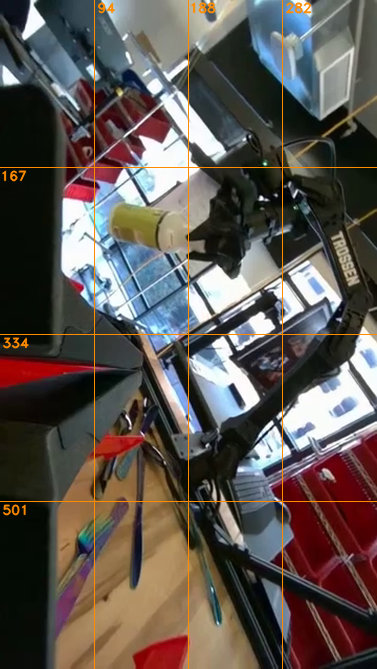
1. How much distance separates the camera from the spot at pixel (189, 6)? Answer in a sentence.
Its depth is about 3.47 m.
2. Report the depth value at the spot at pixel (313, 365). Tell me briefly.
Maybe 0.60 m.
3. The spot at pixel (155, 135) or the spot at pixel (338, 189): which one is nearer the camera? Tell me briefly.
Closer: the spot at pixel (338, 189)
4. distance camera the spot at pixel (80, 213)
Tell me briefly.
Roughly 4.02 m.
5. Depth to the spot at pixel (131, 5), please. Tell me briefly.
Maybe 3.28 m.
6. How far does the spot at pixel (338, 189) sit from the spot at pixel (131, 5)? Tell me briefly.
4.12 m or so.
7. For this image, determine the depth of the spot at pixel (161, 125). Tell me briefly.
Around 3.52 m.
